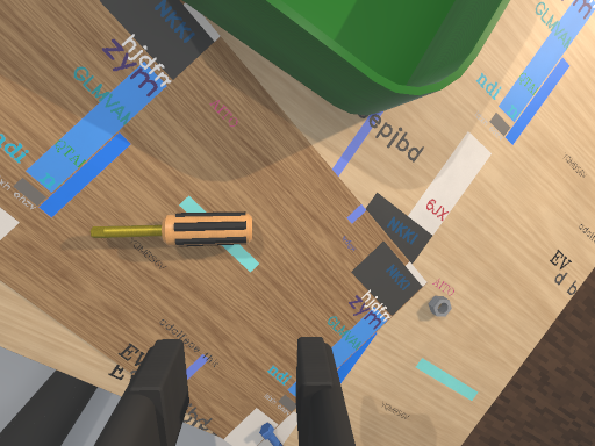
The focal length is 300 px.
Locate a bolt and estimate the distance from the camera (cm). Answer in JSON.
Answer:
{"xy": [269, 433], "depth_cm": 30.8}

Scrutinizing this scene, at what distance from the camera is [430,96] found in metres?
0.291

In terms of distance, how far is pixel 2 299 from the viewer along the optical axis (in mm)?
251

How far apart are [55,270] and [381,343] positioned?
31.7 cm

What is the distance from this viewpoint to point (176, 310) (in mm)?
279

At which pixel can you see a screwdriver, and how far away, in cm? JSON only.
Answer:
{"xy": [190, 229], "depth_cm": 24.2}

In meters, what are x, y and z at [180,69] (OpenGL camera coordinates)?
(-0.094, 0.124, -0.245)

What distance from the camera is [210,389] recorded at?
30.1cm

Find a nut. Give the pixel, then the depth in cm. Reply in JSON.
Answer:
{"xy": [444, 306], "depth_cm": 33.2}

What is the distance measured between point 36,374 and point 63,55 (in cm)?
68.6

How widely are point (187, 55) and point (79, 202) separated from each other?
14.8 cm

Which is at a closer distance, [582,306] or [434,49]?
[434,49]

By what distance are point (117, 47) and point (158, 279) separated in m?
0.190

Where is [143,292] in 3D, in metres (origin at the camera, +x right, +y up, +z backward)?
(-0.137, -0.062, -0.271)

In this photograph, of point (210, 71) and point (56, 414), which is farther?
point (56, 414)

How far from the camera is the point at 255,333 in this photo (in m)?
0.299

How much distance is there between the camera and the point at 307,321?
307 mm

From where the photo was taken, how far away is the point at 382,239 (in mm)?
307

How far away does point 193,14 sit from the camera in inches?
9.42

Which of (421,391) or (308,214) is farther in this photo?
(421,391)
